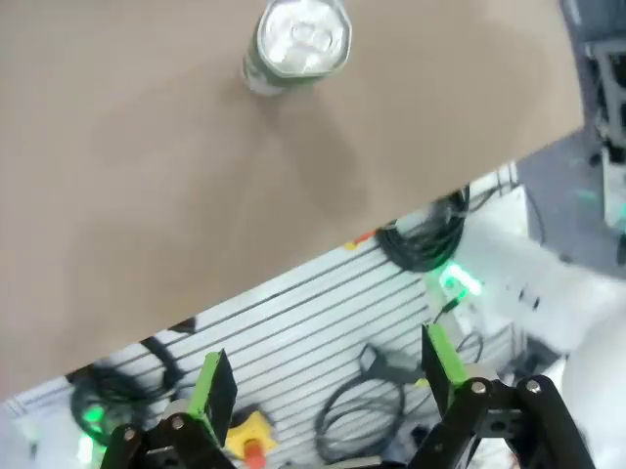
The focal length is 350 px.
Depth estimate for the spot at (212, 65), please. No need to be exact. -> That's 27 centimeters.
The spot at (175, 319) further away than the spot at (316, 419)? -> No
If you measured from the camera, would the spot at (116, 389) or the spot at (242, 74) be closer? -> The spot at (242, 74) is the nearer one.
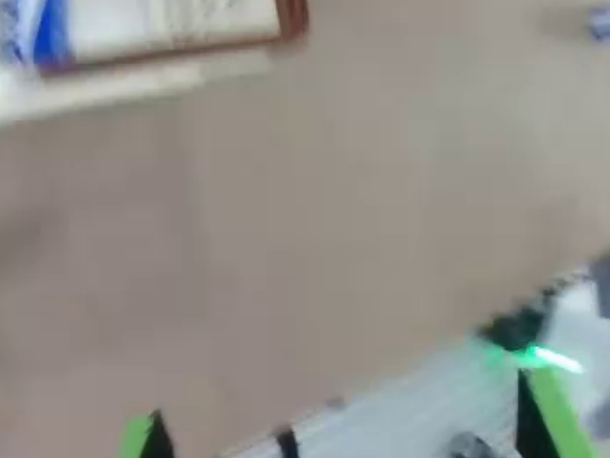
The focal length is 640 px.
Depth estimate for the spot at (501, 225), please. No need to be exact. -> That's 88 centimeters.
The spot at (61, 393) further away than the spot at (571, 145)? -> No
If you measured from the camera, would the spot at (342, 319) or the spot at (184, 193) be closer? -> The spot at (184, 193) is the nearer one.
